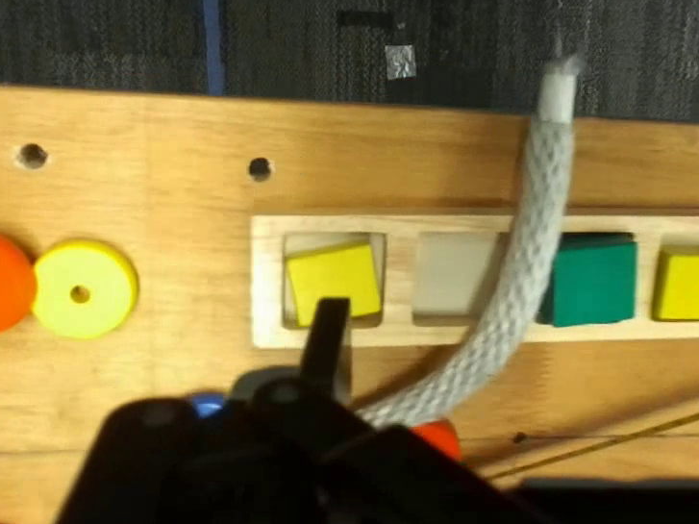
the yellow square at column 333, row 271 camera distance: 26.8 cm
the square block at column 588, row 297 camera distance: 27.5 cm
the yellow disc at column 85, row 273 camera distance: 25.7 cm
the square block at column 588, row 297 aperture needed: 3.4 cm
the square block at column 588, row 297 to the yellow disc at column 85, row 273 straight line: 18.9 cm
